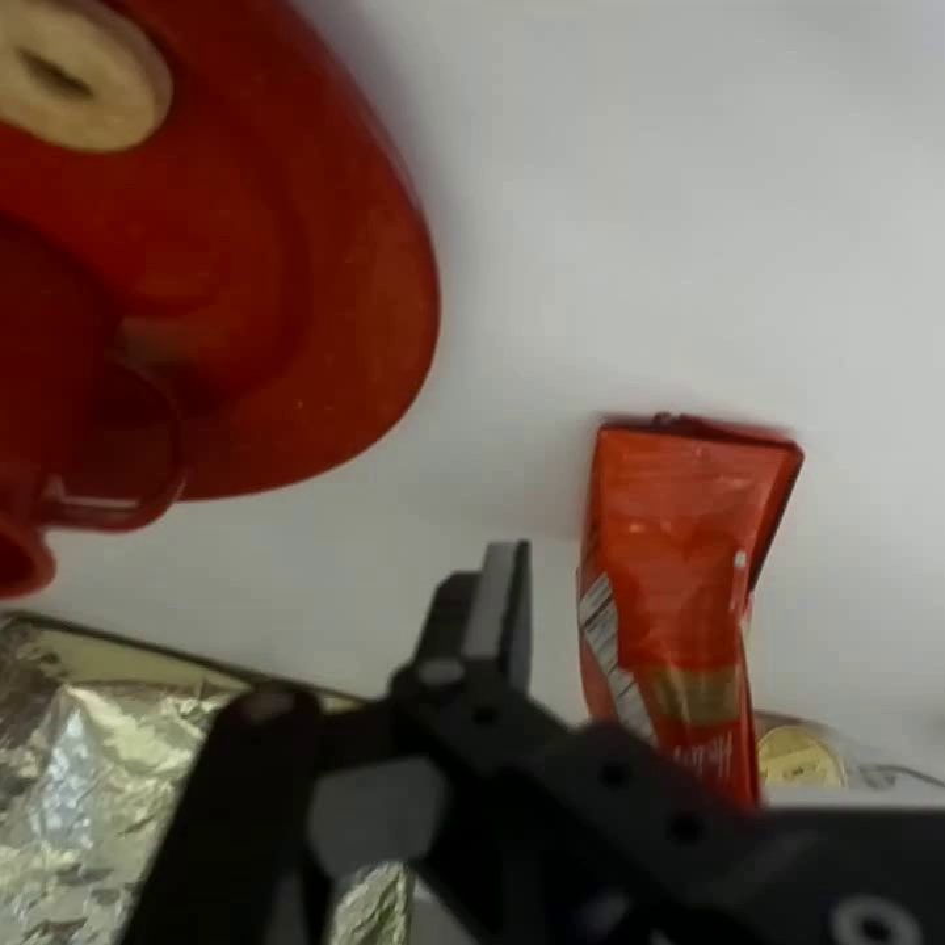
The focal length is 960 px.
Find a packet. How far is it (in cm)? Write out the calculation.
Location: (692, 477)
Endpoints: (578, 593), (748, 615)
Apparent size = √((748 - 578)² + (615 - 593)²) = 171 px
True size ≈ 5.5 cm
Distance = focal length · true size / apparent size = 960 · 5.5 / 171 = 30.9 cm
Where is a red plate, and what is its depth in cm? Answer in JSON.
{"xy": [243, 225], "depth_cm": 24.0}
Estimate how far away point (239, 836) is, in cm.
8.9
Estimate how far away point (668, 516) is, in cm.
29.2
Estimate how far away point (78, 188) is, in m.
0.235
